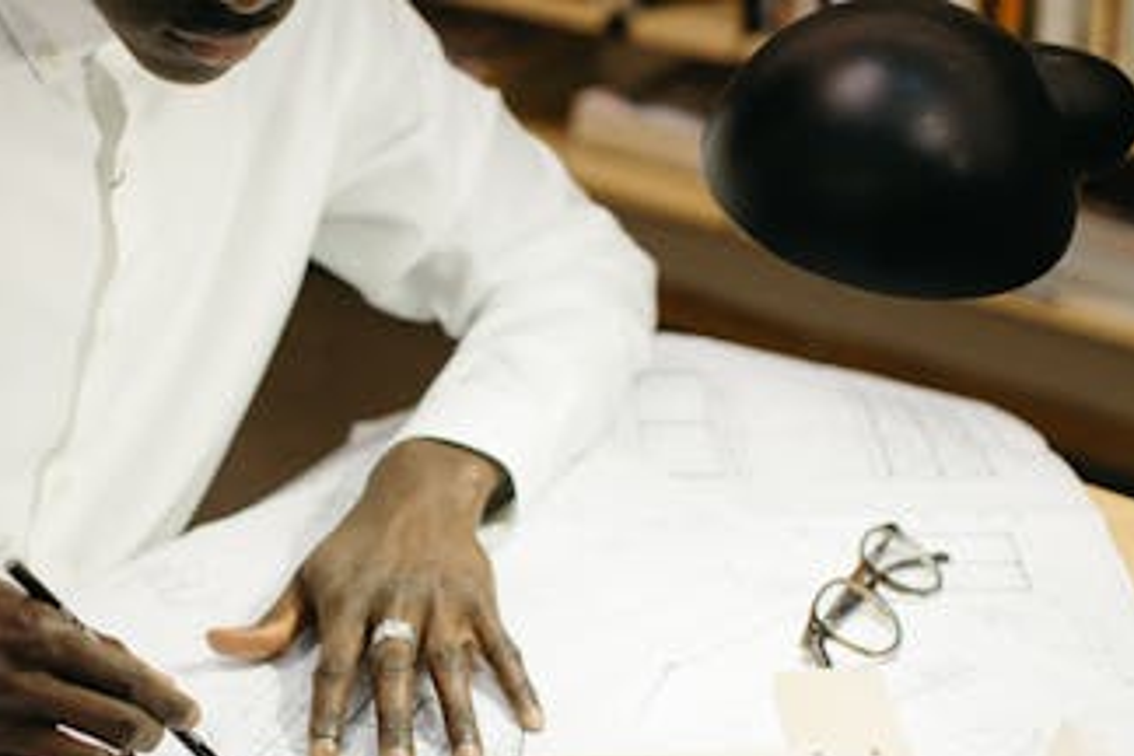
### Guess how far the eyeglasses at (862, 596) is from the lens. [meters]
1.46 m.

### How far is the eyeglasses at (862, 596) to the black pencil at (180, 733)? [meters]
0.37 m.

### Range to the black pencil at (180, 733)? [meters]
1.32 m.

